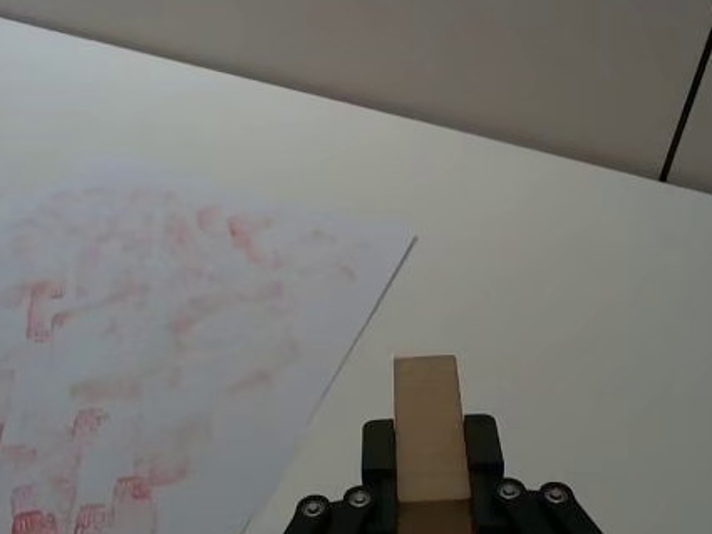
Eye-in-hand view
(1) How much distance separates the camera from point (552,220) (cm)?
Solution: 36.2 cm
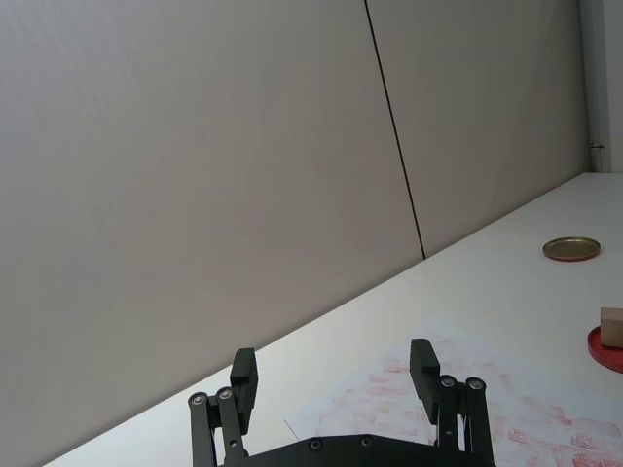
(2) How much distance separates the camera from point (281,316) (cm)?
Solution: 49.6 cm
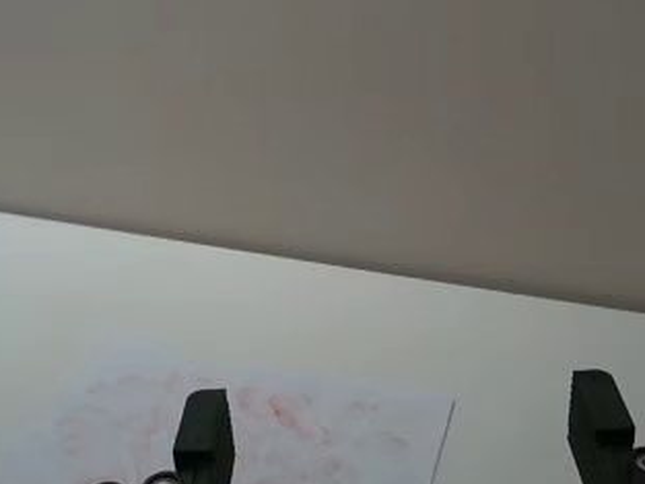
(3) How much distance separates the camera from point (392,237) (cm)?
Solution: 55.4 cm
